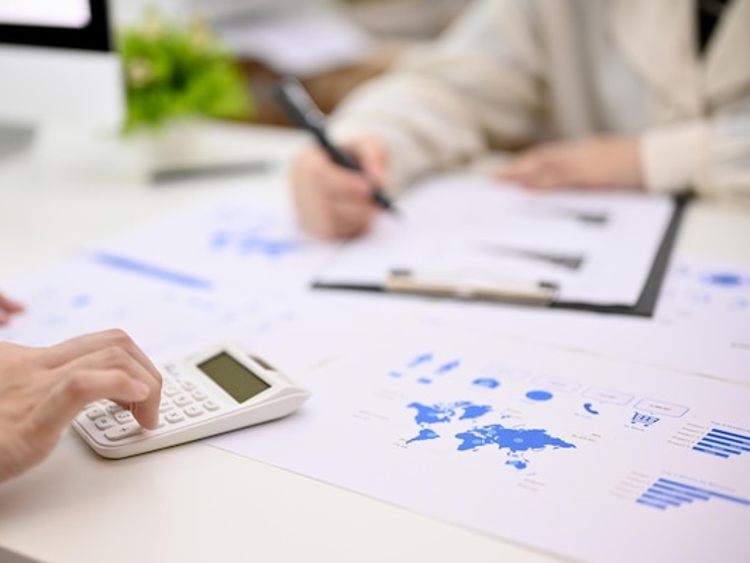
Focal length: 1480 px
The black pen seen at (316, 127) sits 43in from the camera.
In this image, the depth of the clipboard is roughly 37in.
